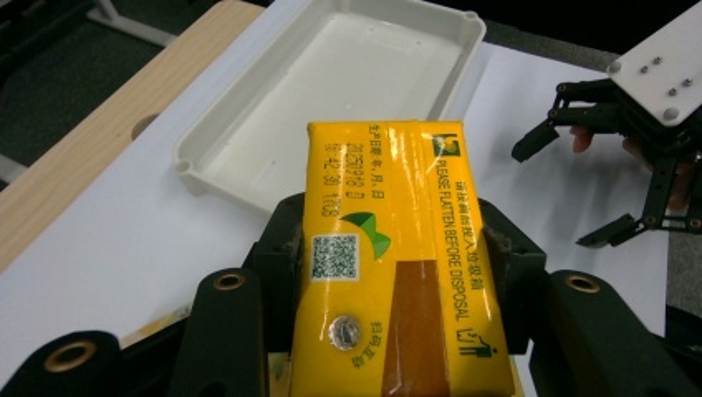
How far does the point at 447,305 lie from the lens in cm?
7.4

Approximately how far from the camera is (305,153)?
1.188 feet

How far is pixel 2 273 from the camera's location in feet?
0.989

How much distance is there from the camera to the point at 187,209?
1.079ft

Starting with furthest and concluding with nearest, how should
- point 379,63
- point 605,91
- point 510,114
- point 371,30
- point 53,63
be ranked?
point 53,63 > point 371,30 > point 379,63 > point 510,114 > point 605,91

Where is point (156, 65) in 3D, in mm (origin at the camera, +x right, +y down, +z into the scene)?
(-252, -173, 462)

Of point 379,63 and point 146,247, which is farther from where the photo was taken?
point 379,63

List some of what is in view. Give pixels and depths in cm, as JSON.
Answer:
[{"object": "white tray", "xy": [331, 91], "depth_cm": 40.3}, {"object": "yellow drink carton", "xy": [396, 255], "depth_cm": 7.8}]

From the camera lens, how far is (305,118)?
384mm

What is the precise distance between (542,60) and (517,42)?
1.216m

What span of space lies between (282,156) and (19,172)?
4.321 feet

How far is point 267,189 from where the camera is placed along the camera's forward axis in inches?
13.44

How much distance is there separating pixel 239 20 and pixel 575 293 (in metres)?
0.553

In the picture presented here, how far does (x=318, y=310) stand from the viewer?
0.236 feet

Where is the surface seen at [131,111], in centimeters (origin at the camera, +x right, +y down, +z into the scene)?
(-26.0, -10.3, 42.3)

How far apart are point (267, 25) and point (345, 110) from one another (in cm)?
18.2

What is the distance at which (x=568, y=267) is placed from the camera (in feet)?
0.977

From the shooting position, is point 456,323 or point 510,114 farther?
point 510,114
